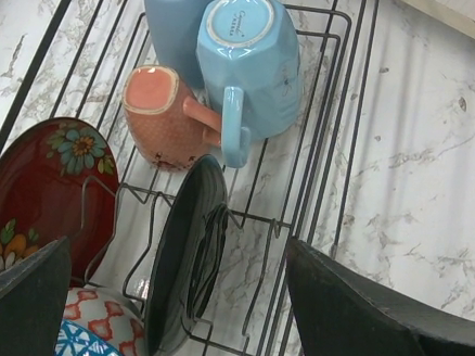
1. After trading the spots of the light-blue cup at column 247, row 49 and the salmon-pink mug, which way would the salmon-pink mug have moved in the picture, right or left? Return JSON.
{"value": "right"}
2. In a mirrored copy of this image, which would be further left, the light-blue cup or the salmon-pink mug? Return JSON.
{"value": "the light-blue cup"}
